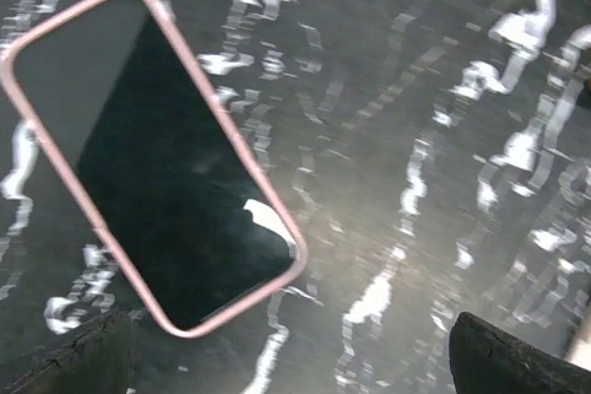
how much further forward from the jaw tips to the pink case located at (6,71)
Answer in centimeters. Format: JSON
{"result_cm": 12.8}

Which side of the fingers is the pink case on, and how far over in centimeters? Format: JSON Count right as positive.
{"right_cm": -12.5}

